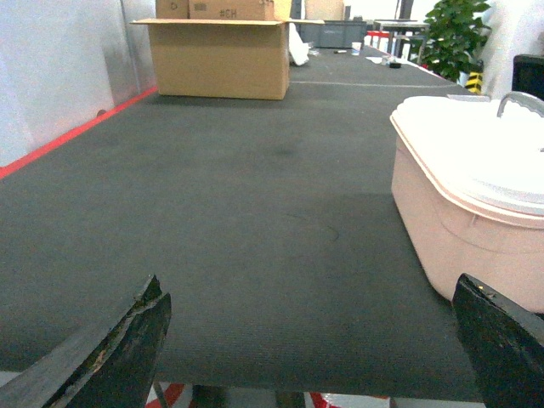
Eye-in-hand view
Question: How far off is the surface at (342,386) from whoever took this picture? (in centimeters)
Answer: about 33 cm

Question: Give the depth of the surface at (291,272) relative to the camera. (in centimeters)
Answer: about 43 cm

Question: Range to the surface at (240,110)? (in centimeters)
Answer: about 109 cm

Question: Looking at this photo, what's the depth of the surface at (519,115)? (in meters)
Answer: about 0.46 m

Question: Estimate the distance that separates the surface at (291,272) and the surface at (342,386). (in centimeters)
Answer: about 15 cm

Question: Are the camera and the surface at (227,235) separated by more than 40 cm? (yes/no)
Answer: yes

